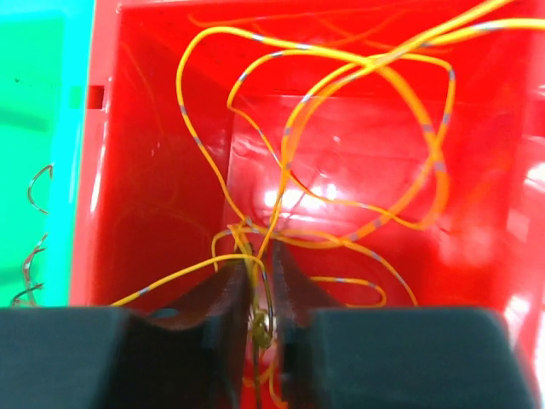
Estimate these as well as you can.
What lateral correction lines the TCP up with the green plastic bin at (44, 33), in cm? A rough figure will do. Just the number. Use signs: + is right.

-8

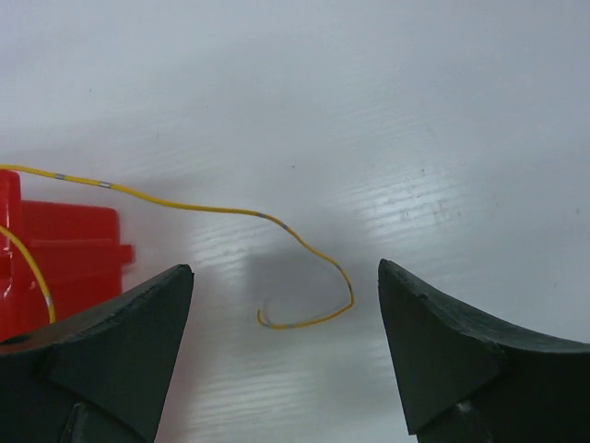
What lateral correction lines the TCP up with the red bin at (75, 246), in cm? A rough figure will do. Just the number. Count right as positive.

-10

